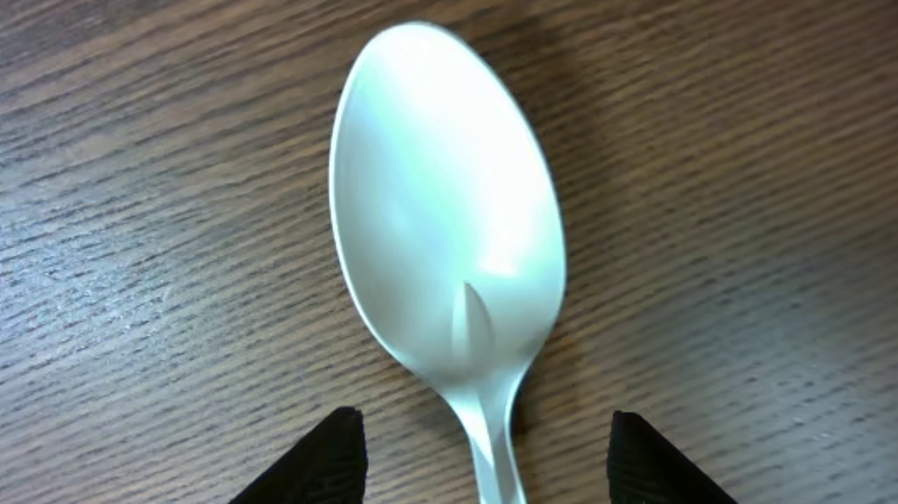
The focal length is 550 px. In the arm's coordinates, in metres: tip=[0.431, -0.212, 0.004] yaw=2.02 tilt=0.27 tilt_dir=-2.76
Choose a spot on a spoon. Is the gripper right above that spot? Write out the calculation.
Spoon: at (447, 219)
Spot straight below the gripper: (484, 416)
Error right in the picture ~ -0.007 m
Error up in the picture ~ 0.037 m
Picture right, in the arm's axes = (cos(yaw), sin(yaw)) = (cos(2.02), sin(2.02)) = (-0.434, 0.901)
Picture up, in the arm's axes = (-sin(yaw), cos(yaw)) = (-0.901, -0.434)
Move = error right * picture right + error up * picture up = -0.007 * (-0.434, 0.901) + 0.037 * (-0.901, -0.434) = (-0.030, -0.022) m
New position = tip + move = (0.431, -0.212) + (-0.030, -0.022) = (0.401, -0.234) m
Length of the move = sqrt((-0.030)**2 + (-0.022)**2) = 0.037 m
Lined up (within 0.02 m)? 0.037 >= 0.02, so no
